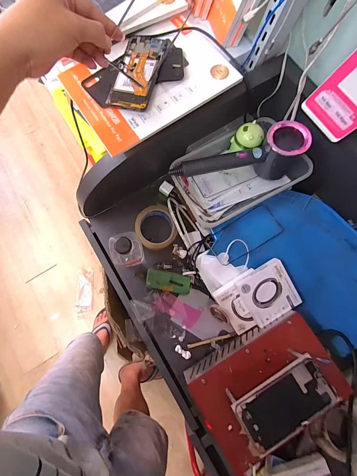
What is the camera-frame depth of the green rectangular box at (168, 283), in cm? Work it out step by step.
Edge pixels: (146, 278), (191, 286)
Actual size across the view ≈ 10.4 cm
Size in the image = √((191 − 146)² + (286 − 278)²) = 46 px
Focal length ≈ 250 px
Distance = focal length × actual size ÷ size in the image = 250 × 10.4 ÷ 46 = 56.5 cm
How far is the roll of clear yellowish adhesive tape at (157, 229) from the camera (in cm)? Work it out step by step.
Edge pixels: (146, 208), (165, 248)
Actual size across the view ≈ 10.7 cm
Size in the image = √((165 − 146)² + (248 − 208)²) = 44 px
Distance = focal length × actual size ÷ size in the image = 250 × 10.7 ÷ 44 = 60.8 cm
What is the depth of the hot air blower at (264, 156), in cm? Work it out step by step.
Edge pixels: (169, 175), (298, 122)
Actual size across the view ≈ 27.6 cm
Size in the image = √((298 − 169)² + (175 − 122)²) = 139 px
Distance = focal length × actual size ÷ size in the image = 250 × 27.6 ÷ 139 = 49.6 cm
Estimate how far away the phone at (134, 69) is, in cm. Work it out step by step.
Edge pixels: (151, 38), (124, 109)
Actual size across the view ≈ 13.4 cm
Size in the image = √((151 − 124)² + (109 − 38)²) = 76 px
Distance = focal length × actual size ÷ size in the image = 250 × 13.4 ÷ 76 = 44.1 cm
